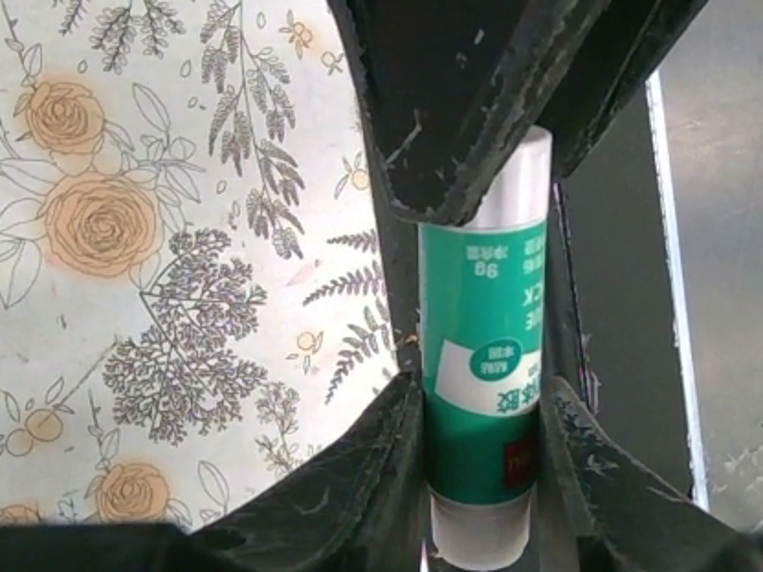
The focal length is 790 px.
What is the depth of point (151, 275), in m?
0.307
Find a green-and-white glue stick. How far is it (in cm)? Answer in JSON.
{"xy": [481, 259], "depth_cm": 11.2}
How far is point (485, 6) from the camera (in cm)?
8.5
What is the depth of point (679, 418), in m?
0.417
